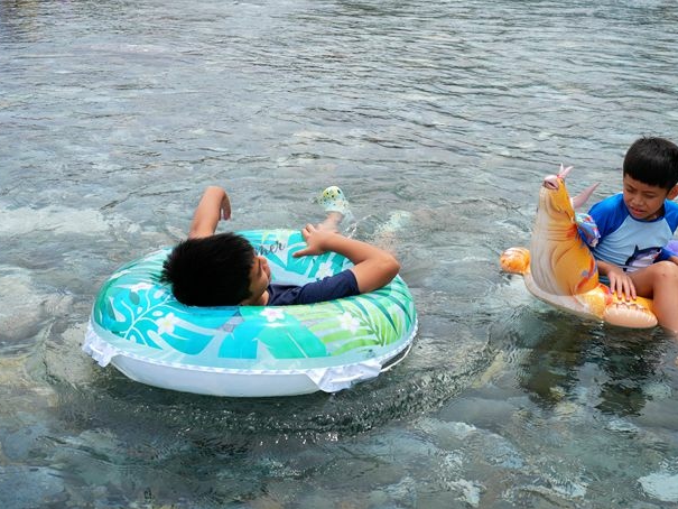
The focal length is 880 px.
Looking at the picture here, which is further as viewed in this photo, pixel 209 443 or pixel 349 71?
pixel 349 71

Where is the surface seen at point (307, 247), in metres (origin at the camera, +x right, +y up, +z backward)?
(-0.14, 0.03, -3.92)

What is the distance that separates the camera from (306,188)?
584 cm

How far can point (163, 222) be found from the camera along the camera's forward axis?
17.4ft

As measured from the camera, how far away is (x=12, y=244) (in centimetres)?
496

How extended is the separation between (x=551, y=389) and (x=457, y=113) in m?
4.74

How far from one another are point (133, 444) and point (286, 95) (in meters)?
5.64

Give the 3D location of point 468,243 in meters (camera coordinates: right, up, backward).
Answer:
(0.74, 0.06, -5.01)

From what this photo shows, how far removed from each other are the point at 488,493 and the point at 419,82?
6.84 metres

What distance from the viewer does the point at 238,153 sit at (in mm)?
6593

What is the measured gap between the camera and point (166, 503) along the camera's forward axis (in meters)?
2.92

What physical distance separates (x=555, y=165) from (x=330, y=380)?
12.0 feet

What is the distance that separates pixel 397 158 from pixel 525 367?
3.04 metres

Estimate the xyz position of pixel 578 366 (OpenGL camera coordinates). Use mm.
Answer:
(1017, -473, -3679)

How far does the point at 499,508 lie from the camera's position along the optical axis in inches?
112

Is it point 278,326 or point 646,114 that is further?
point 646,114

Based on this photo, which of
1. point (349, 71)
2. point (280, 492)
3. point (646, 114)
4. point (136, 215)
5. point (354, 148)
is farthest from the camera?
point (349, 71)

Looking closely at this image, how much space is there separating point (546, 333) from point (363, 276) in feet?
3.07

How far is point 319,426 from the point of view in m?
3.29

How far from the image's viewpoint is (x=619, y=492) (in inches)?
115

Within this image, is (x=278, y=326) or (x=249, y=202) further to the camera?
(x=249, y=202)

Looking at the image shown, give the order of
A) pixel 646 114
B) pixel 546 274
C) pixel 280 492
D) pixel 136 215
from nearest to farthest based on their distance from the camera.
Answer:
pixel 280 492 < pixel 546 274 < pixel 136 215 < pixel 646 114

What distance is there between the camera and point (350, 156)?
21.4ft
